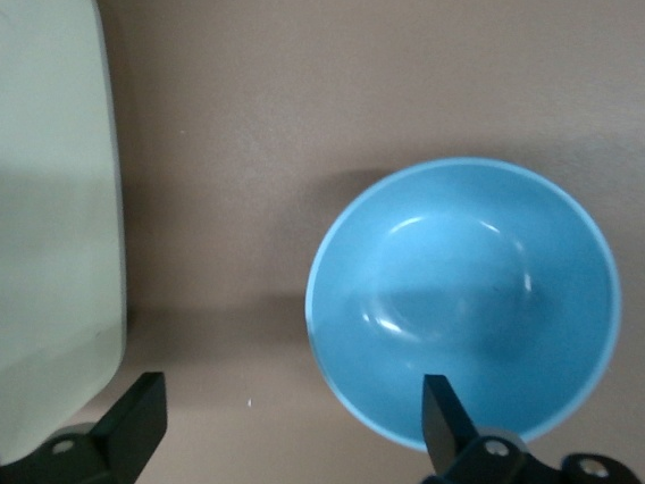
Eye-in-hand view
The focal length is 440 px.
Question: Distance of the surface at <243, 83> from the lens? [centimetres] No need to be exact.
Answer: 23

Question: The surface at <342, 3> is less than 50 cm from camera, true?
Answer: yes

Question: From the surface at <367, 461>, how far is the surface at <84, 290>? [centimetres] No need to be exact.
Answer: 18

